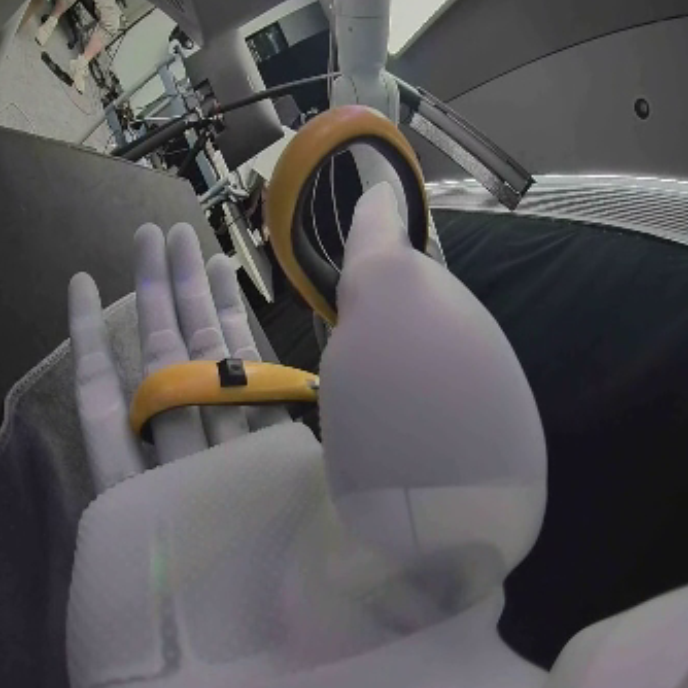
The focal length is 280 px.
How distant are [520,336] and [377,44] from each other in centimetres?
117.1

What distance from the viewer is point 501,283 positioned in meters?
1.431

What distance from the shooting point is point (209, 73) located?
38.88 inches

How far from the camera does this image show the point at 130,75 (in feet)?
5.841

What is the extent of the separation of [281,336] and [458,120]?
1.819 meters

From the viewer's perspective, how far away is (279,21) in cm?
197.4

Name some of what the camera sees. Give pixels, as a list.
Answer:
- scissors [347,202]

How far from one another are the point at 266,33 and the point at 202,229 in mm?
2808

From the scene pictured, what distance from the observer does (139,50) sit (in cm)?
169.8

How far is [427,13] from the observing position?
119.9 cm

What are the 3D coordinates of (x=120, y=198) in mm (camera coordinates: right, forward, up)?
(-262, 238, 131)

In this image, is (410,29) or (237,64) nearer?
(237,64)

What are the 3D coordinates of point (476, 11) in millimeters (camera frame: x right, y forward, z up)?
(801, 979, 1401)

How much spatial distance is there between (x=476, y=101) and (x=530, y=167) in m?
0.476

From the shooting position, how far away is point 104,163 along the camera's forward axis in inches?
8.46

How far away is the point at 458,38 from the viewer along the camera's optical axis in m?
1.187

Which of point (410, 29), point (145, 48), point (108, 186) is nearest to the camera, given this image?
point (108, 186)

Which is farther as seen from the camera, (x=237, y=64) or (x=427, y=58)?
(x=427, y=58)
